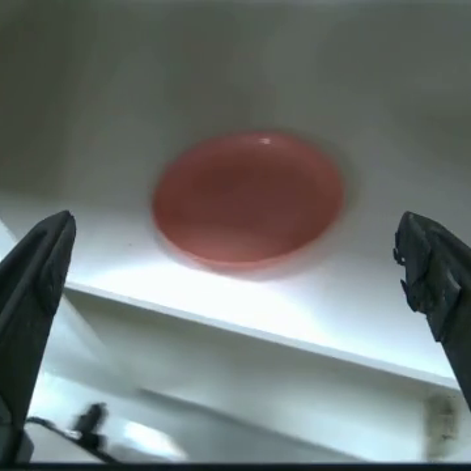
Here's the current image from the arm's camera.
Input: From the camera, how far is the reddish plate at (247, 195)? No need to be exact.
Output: Roughly 15 in from the viewpoint.
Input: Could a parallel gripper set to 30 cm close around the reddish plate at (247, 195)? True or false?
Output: true
